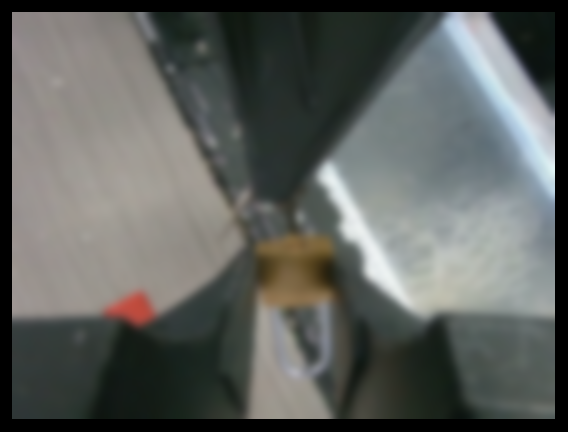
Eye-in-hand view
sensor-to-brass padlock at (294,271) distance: 5.4 inches.
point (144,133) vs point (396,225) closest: Point (144,133).
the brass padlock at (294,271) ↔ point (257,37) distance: 3.1 inches.
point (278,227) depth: 15.4 inches.
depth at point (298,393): 13.7 inches.
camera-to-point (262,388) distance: 13.3 inches.
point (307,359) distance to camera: 14.2 inches.
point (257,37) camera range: 4.1 inches.
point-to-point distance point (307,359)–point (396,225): 7.5 inches.
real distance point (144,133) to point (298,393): 11.7 inches.
